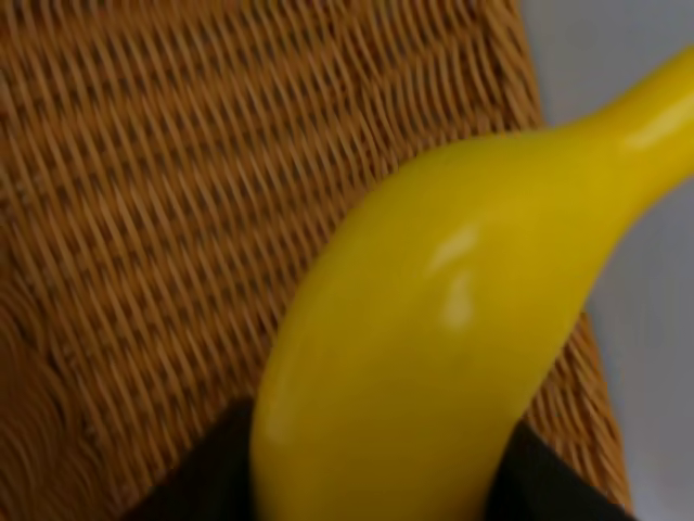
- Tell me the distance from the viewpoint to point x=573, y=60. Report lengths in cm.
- The depth is 22.8cm.
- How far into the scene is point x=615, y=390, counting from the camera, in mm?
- Somewhere near 262mm.
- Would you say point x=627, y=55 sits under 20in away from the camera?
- Yes
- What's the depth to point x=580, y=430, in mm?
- I'd estimate 253mm.
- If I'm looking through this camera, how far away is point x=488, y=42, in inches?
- About 8.5in.
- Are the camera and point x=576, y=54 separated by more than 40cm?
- No
